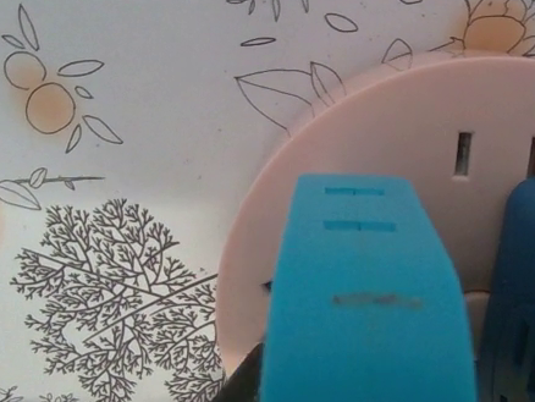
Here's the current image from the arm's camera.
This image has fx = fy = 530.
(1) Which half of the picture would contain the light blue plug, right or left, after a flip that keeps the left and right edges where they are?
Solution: right
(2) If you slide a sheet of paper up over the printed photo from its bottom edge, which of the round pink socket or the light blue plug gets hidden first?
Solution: the light blue plug
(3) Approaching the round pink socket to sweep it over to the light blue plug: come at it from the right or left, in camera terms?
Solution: right
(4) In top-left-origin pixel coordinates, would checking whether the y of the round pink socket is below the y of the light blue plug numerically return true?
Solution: yes
